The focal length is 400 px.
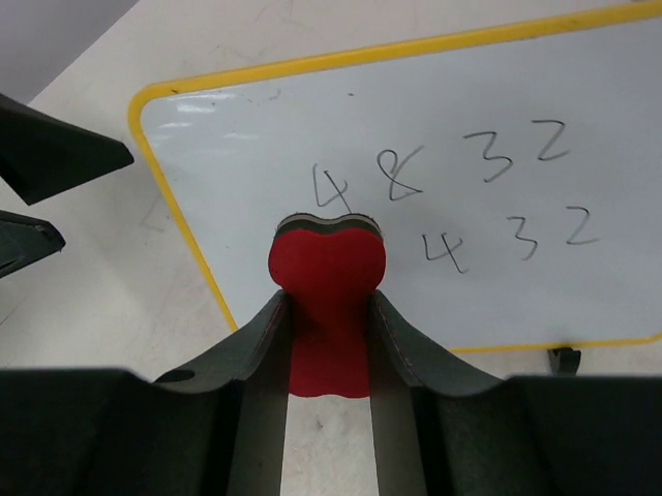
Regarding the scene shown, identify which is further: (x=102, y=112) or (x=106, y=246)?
(x=102, y=112)

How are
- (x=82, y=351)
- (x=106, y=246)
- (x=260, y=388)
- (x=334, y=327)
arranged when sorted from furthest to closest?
(x=106, y=246) → (x=82, y=351) → (x=334, y=327) → (x=260, y=388)

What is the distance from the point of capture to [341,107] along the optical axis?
0.597ft

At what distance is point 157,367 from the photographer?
0.350 metres

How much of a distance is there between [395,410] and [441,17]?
44.3 cm

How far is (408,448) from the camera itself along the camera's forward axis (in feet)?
0.212

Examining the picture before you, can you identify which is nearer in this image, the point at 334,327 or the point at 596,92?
the point at 334,327

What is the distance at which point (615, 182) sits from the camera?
0.196 metres

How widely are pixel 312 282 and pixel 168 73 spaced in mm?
426

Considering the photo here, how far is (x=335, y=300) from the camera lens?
136 mm

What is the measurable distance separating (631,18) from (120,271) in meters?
0.409

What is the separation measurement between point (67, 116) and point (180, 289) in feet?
0.885

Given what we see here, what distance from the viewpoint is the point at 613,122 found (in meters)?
0.178

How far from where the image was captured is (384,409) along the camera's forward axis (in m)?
0.092

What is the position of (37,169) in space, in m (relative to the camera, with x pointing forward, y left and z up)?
(0.234, 0.173, 0.049)

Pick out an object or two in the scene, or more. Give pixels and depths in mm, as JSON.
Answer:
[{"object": "handwritten digits", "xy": [344, 192], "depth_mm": 211}, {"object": "red eraser", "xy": [326, 264], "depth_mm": 131}, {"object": "whiteboard", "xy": [486, 114], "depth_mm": 179}]

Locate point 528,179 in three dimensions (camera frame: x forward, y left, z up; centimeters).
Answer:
(19.8, -9.6, 3.7)

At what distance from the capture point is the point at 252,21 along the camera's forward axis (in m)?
0.456
